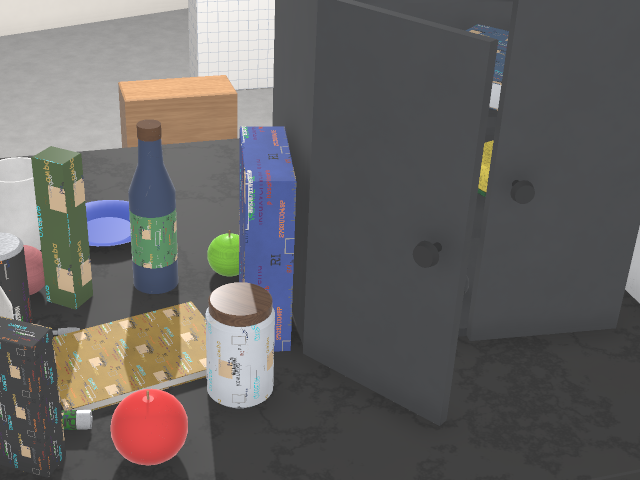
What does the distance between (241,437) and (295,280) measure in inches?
9.69

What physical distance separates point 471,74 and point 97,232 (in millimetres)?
722

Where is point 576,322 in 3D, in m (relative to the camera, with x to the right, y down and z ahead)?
(0.328, 0.106, 1.269)

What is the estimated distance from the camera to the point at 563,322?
1265mm

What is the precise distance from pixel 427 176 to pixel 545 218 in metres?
0.254

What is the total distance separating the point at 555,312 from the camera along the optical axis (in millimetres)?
1254

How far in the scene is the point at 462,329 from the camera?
1256mm

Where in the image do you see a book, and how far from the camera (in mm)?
(130, 357), 1175 mm

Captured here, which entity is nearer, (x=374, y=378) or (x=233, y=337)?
(x=233, y=337)

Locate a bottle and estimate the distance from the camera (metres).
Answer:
(152, 215), 1.258 metres

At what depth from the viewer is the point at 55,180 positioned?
1.189m

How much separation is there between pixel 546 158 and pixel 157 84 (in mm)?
1632

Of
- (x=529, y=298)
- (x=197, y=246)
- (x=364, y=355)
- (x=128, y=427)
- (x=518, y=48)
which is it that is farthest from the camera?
(x=197, y=246)

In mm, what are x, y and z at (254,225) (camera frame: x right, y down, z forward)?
(-74, -16, 1125)

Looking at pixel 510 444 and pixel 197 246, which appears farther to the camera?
pixel 197 246

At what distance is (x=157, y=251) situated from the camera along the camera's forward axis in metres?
1.286

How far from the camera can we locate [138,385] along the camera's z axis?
1130mm

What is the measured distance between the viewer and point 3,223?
1.367m

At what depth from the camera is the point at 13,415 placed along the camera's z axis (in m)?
0.982
